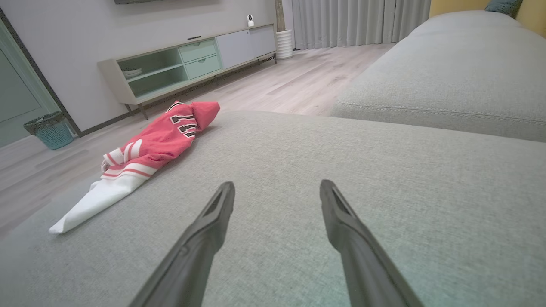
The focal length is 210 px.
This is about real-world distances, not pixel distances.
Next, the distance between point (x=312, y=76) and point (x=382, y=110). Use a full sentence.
The vector from point (x=312, y=76) to point (x=382, y=110) has a length of 1.79m.
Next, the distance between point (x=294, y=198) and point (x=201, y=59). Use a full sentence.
The vector from point (x=294, y=198) to point (x=201, y=59) has a length of 2.32m.
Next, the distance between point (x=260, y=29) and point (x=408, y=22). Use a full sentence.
The vector from point (x=260, y=29) to point (x=408, y=22) has a length of 1.98m.
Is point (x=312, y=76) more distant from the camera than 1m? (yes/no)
Yes.
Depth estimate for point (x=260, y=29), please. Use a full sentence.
The estimated depth of point (x=260, y=29) from the camera is 2.69m.
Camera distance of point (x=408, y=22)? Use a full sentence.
Along the camera's viewing axis, point (x=408, y=22) is 2.86m out.
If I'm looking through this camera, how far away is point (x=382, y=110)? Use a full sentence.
The depth at point (x=382, y=110) is 0.46m.
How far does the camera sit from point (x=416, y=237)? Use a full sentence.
Looking through the camera, point (x=416, y=237) is about 0.14m away.
